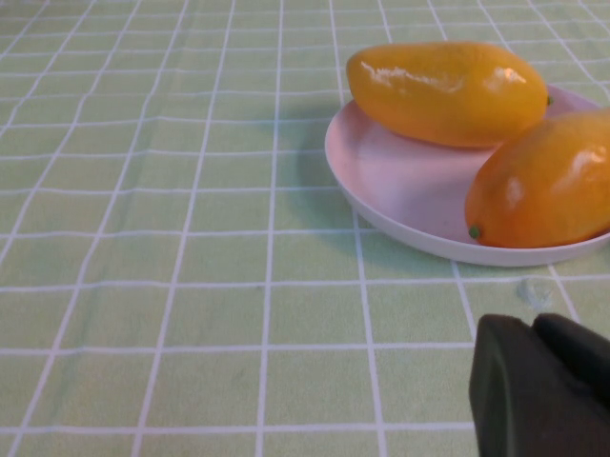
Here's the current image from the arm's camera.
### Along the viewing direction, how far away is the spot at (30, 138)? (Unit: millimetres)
Around 407 mm.

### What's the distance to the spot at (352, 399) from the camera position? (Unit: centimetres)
24.1 cm, roughly.

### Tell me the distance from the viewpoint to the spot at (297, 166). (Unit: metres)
Maybe 0.370 m.

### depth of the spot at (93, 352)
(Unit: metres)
Looks like 0.264 m.

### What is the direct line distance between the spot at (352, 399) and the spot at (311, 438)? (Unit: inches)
About 1.0 in, straight-line.

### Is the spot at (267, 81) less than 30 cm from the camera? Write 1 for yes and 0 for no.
0

